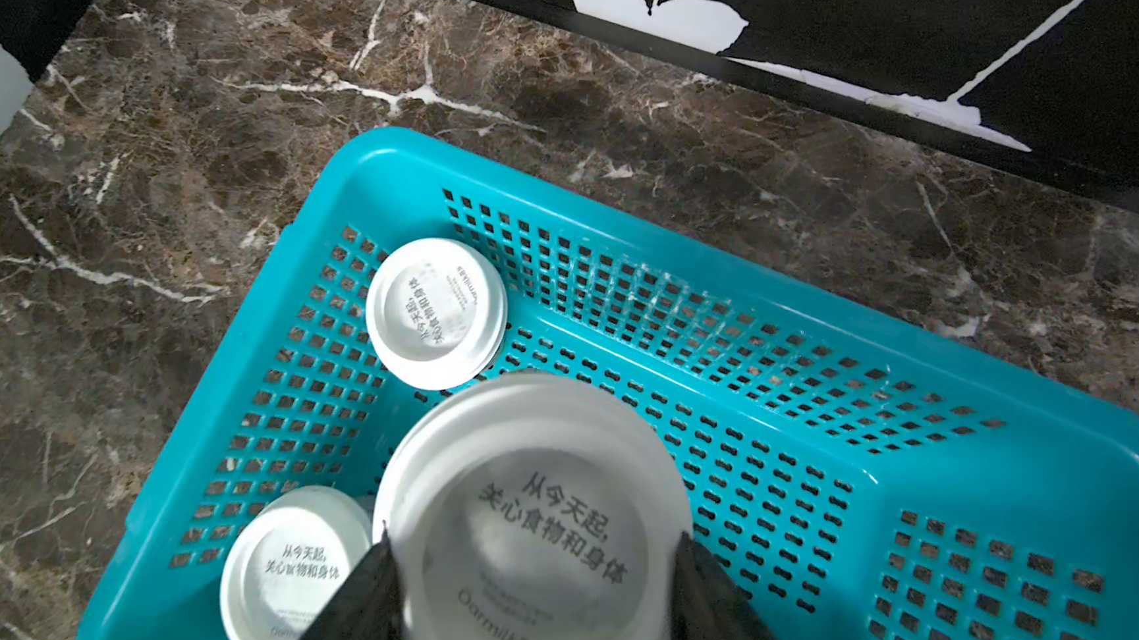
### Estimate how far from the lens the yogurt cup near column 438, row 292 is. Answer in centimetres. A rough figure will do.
Roughly 23cm

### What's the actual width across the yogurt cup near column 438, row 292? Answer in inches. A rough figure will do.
Roughly 3in

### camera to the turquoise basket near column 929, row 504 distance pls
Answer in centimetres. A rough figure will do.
Roughly 21cm

